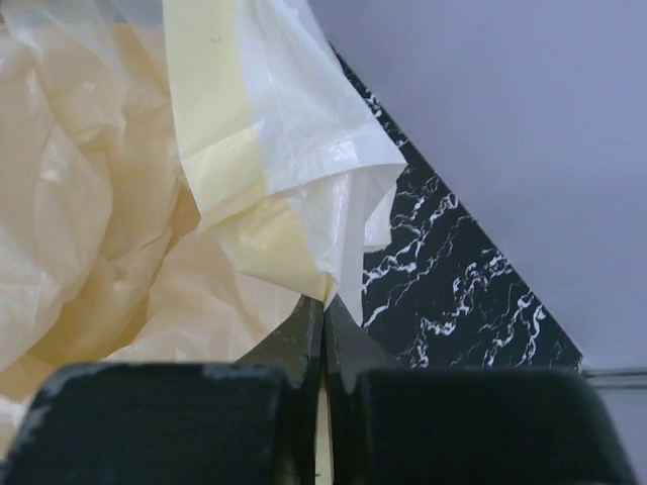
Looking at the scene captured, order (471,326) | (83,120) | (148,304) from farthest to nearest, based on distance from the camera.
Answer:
(471,326), (148,304), (83,120)

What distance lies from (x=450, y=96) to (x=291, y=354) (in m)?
0.61

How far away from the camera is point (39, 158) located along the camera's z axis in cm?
21.4

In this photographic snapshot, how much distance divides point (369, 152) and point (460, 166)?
23.40 inches

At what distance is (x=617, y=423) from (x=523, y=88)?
21.47 inches

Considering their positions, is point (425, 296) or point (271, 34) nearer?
point (271, 34)

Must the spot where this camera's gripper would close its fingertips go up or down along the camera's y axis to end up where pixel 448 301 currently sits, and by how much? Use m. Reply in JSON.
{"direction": "down", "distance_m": 0.065}

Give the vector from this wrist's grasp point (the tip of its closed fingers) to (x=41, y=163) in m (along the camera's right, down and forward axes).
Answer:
(-0.154, -0.065, 0.065)

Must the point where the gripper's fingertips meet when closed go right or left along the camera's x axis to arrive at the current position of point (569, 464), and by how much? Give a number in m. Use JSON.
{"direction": "right", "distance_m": 0.020}

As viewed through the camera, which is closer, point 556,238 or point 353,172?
point 353,172

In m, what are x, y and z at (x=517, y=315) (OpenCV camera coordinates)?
(0.323, 0.117, 0.670)

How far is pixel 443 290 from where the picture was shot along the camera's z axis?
0.61m

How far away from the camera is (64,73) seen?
0.726ft

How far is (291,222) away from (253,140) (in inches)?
1.05

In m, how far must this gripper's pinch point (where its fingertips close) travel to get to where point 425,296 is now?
0.47

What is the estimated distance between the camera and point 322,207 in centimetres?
11.8

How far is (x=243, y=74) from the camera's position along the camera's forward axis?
0.12m

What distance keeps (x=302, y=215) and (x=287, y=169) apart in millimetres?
14

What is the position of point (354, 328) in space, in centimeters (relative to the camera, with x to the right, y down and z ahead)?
(0.7, 2.1, 10.2)

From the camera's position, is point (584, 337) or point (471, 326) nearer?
point (471, 326)

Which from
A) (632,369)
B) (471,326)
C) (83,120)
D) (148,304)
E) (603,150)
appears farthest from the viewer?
(632,369)

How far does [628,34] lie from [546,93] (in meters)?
0.10

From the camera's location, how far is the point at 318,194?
11.8 centimetres

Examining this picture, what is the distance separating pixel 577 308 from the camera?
2.210 feet

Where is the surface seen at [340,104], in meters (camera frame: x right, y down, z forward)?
(0.004, -0.043, 0.120)

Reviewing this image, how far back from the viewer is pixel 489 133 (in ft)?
1.96

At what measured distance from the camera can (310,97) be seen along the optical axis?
0.394ft
